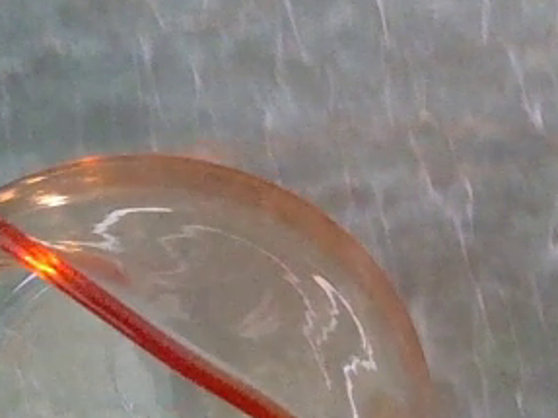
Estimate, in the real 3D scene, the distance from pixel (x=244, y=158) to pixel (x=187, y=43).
31 millimeters
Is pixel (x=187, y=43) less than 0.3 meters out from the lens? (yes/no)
yes
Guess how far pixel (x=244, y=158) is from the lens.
188 millimeters
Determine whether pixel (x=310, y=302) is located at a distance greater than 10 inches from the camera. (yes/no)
no
